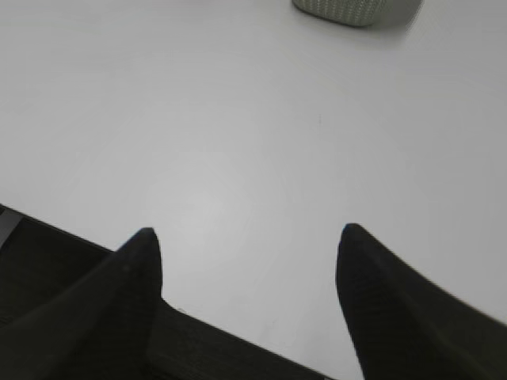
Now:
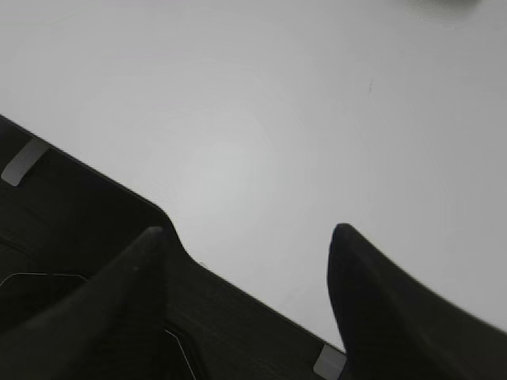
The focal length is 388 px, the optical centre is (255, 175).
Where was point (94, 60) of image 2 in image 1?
[59, 128]
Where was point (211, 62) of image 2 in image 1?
[170, 116]
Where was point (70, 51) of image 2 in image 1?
[34, 122]
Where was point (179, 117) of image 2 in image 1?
[145, 171]
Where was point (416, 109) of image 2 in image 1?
[363, 135]
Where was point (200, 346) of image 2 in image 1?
out of view
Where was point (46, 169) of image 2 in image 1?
[25, 234]
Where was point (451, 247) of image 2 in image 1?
[411, 259]
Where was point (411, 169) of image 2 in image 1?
[366, 191]
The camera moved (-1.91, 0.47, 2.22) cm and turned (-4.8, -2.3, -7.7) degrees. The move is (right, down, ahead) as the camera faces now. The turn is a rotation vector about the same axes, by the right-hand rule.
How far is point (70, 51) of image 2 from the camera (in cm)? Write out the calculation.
Same point in image 1: (34, 122)
Lens distortion: small
With the camera's turn undone = (34, 122) rotated by (4.8, 2.3, 7.7) degrees = (62, 62)
Disparity in y = 62 - 51 = 11 px
Pixels from centre = 62 - 175 = -113 px
Depth = (focal length · move down - pixels from centre · move ahead) / disparity = (388 · 0.47 - (-113) · 2.22) / 11 = (182.36 - (-250.86)) / 11 = 433.22 / 11 = 39.4 cm
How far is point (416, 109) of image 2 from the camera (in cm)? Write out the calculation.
Same point in image 1: (363, 135)
Lens distortion: small
With the camera's turn undone = (363, 135) rotated by (4.8, 2.3, 7.7) degrees = (388, 118)
Disparity in x = 388 - 416 = -28 px
Pixels from centre = 388 - 255 = 133 px
Depth = (focal length · move right - pixels from centre · move ahead) / disparity = (388 · (-1.91) - 133 · 2.22) / (-28) = (-741.08 - 295.26) / (-28) = -1036.34 / (-28) = 37.0 cm
